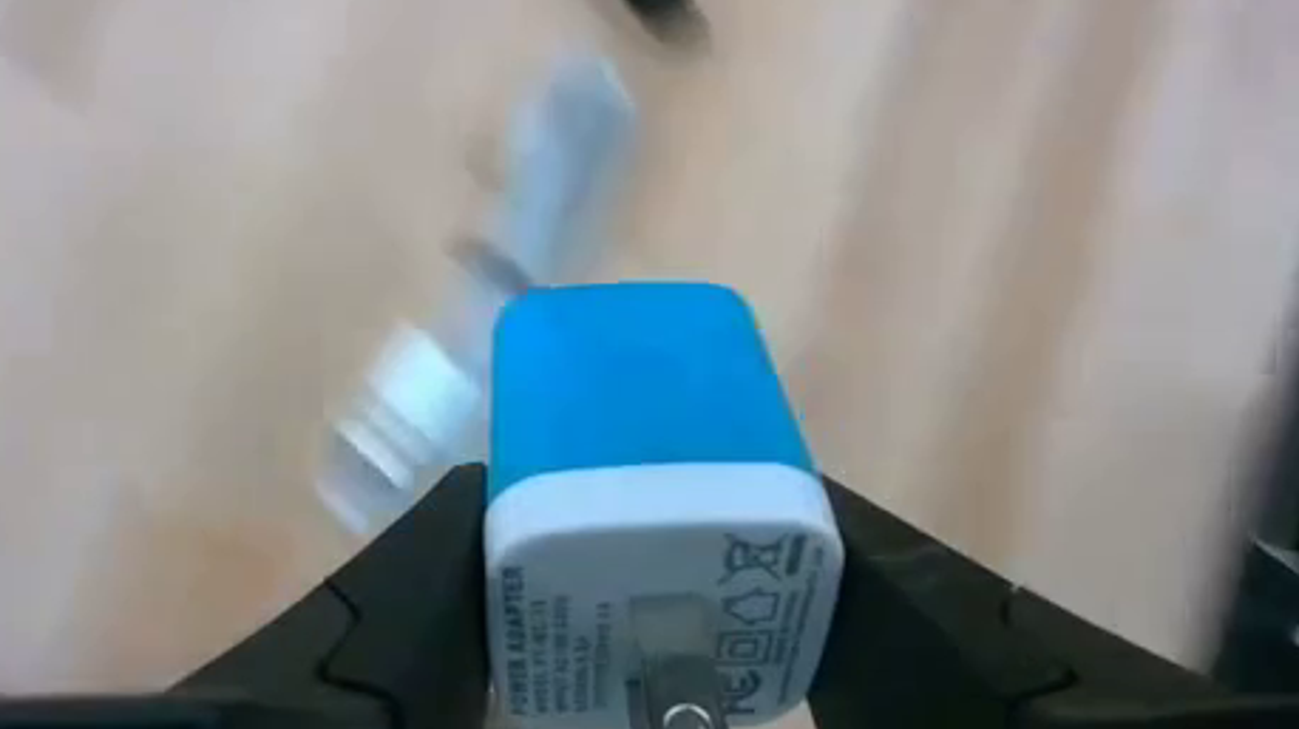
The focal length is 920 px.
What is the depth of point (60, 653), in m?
0.227
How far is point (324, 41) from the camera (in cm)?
24.1
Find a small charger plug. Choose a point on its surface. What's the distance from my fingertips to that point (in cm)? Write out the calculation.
Where the fingertips would meet: pixel (643, 509), depth ≈ 11.0 cm
Small charger plug: pixel (659, 520), depth ≈ 7.7 cm
Ahead = object depth − fingertip depth = 7.7 − 11.0 = -3.3 cm
Right of the fingertips ≈ -0.2 cm
Down from the fingertips ≈ -0.5 cm
Distance = √(ahead² + right² + down²) = √((-3.3)² + (-0.2)² + (-0.5)²) = 3.3 cm
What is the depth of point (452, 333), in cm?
24.9
